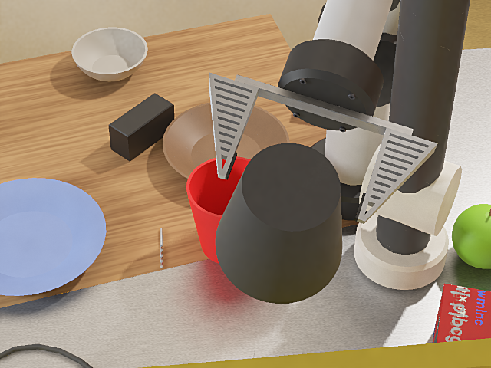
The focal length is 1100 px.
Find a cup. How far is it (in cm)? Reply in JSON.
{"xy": [282, 225], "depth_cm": 66.3}
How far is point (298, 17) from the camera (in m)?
1.779
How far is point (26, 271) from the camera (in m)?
1.129
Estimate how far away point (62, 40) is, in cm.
175.9
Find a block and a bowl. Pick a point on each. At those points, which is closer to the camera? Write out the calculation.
Block: pixel (140, 126), depth ≈ 123.4 cm
Bowl: pixel (110, 53), depth ≈ 138.2 cm
Depths: 123.4 < 138.2
Answer: block
